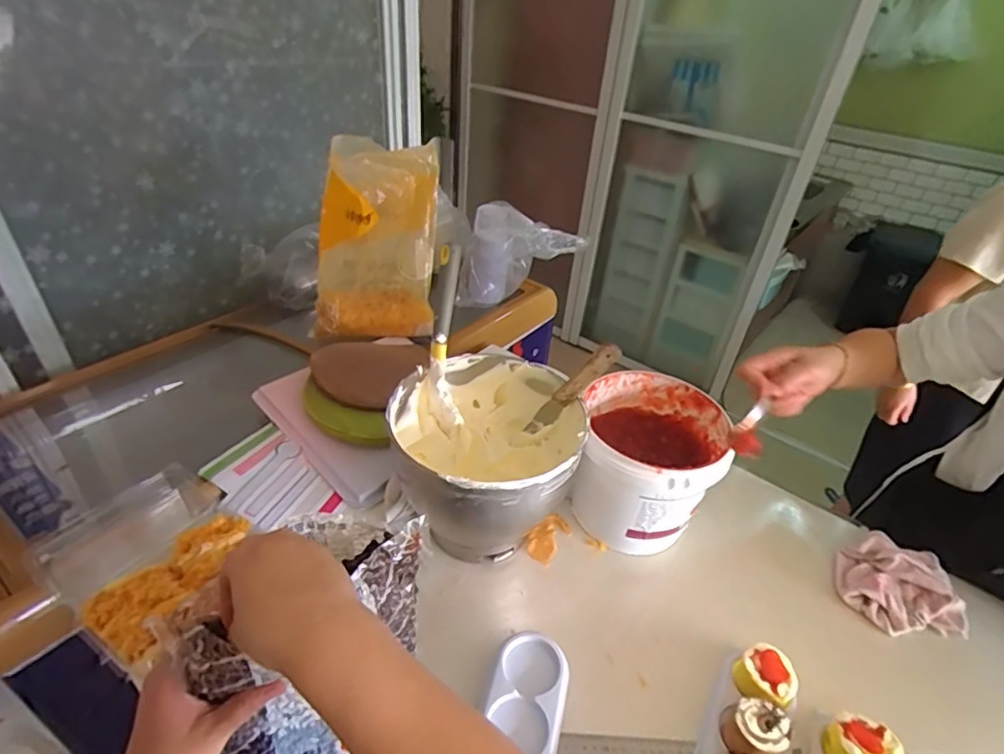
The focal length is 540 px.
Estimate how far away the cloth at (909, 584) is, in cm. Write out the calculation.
Edges: (833, 563), (967, 618)
Actual span: about 19.6 cm
Span in the image = sqrt((967 - 833)^2 + (618 - 563)^2) = 145 px
Distance from the camera = focal length * actual span / span in the image = 540 * 19.6 / 145 = 73.0 cm
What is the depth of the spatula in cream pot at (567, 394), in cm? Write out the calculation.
Edges: (529, 433), (617, 345)
Actual span: about 16.0 cm
Span in the image = sqrt((617 - 529)^2 + (433 - 345)^2) = 124 px
Distance from the camera = focal length * actual span / span in the image = 540 * 16.0 / 124 = 69.7 cm
